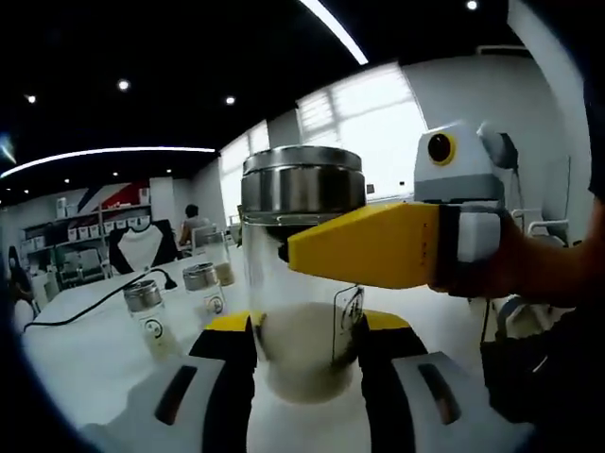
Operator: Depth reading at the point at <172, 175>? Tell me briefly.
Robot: It's roughly 4.31 m from the lens.
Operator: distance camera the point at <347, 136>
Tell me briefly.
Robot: 2.40 m, roughly.
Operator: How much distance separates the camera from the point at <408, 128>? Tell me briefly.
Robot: I'd say 1.94 m.
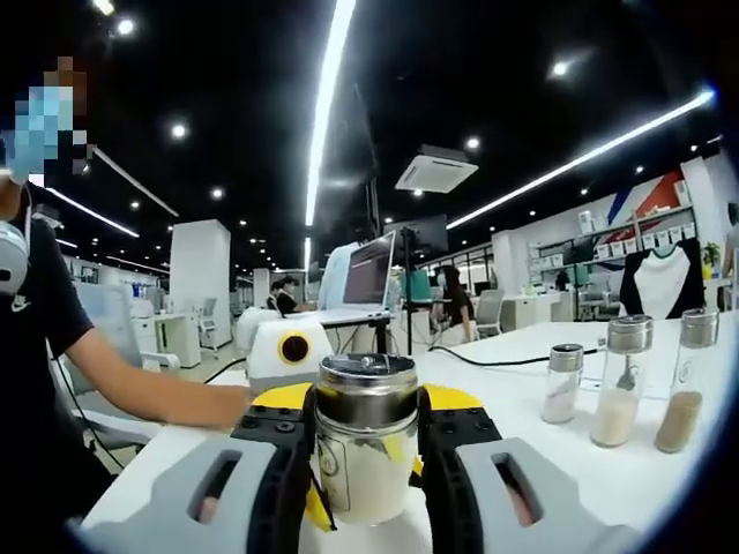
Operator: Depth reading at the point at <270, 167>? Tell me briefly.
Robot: It's roughly 3.05 m from the lens.
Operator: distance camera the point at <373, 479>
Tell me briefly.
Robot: 0.08 m, roughly.
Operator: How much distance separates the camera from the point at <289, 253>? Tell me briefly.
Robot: I'd say 5.73 m.
